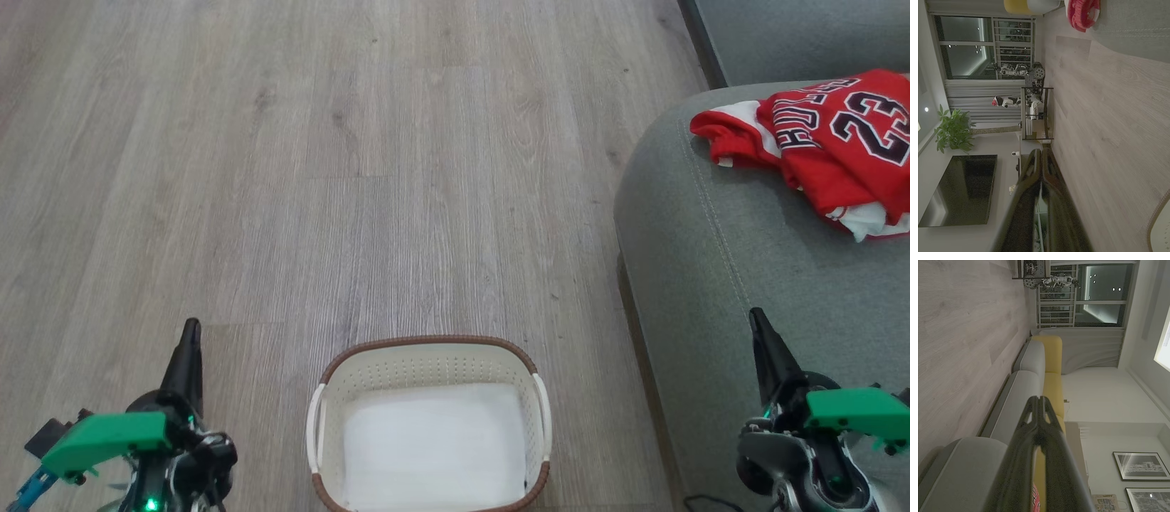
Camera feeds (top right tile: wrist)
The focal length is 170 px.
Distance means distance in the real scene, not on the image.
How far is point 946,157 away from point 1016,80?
207.7 centimetres

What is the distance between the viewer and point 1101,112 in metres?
1.075

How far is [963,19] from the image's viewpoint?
3.437 metres

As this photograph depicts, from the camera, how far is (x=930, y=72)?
355.9cm

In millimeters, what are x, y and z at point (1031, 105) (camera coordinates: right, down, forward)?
(-245, -408, 3471)

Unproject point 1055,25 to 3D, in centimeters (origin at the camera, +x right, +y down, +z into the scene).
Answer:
(14.7, -129.1, 222.8)

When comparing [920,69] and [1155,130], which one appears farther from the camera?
[920,69]

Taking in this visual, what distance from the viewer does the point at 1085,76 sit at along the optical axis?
4.325ft

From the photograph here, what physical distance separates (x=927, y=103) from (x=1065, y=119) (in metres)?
3.354

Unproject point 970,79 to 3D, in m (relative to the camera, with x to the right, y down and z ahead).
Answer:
(-1.691, -1.068, 3.992)

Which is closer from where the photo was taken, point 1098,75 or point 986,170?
point 1098,75

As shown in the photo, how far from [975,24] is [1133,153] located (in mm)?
3919

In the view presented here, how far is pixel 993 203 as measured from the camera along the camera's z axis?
2292 mm

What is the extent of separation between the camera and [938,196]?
2412 millimetres

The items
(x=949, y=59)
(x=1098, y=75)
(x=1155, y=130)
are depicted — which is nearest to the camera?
(x=1155, y=130)

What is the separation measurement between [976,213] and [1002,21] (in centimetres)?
346.2

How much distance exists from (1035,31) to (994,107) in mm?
1819

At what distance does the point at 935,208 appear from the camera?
2260mm

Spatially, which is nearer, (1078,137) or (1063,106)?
(1078,137)

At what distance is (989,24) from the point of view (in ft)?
11.526

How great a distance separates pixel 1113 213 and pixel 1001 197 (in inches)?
69.46

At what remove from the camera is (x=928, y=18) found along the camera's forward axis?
310.0cm

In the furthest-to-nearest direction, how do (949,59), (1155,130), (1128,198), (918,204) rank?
(949,59) → (918,204) → (1128,198) → (1155,130)
